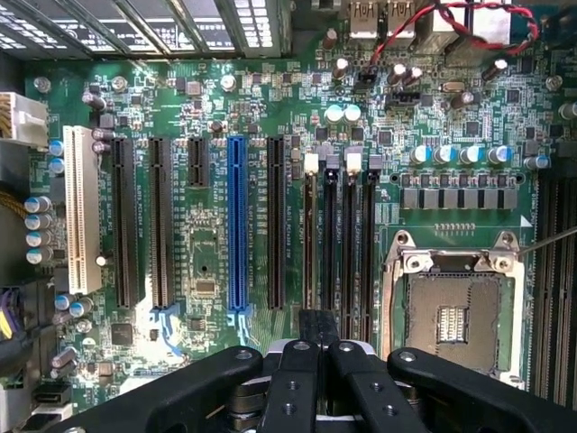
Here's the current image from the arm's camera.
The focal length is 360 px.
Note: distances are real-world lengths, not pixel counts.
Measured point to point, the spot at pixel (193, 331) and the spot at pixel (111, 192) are 8.8 cm apart.
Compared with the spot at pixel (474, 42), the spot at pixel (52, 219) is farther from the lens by 3.6 cm.
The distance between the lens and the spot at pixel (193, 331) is 19.8 cm.
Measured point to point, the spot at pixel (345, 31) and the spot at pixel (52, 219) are 18.7 cm apart.
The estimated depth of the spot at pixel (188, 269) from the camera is 19.6 cm.
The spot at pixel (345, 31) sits 18.3 cm from the camera.
